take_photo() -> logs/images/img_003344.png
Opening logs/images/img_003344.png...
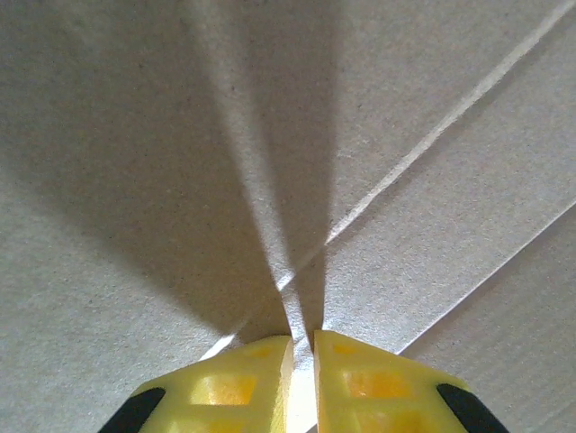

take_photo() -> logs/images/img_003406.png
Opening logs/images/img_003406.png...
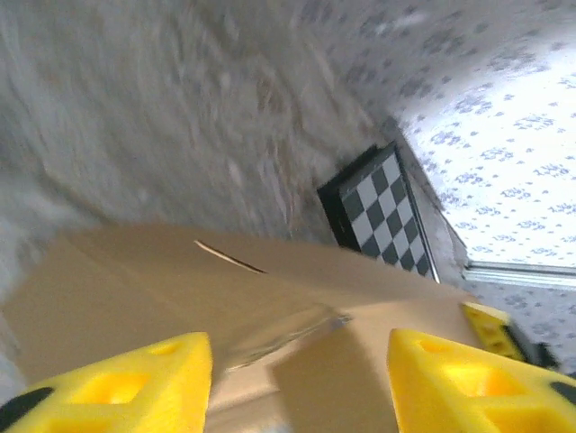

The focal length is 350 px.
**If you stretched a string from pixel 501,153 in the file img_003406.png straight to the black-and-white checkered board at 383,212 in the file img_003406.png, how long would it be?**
224 mm

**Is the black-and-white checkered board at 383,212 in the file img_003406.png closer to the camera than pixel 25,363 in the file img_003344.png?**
no

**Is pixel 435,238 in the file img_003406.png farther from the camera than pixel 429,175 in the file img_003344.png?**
yes

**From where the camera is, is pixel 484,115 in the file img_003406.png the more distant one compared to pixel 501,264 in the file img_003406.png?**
no

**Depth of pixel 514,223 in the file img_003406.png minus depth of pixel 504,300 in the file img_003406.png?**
-147 mm

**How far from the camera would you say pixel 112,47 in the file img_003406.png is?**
336 mm

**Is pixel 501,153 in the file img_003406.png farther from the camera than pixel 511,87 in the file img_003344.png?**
yes

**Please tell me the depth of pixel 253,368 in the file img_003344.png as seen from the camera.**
70 mm

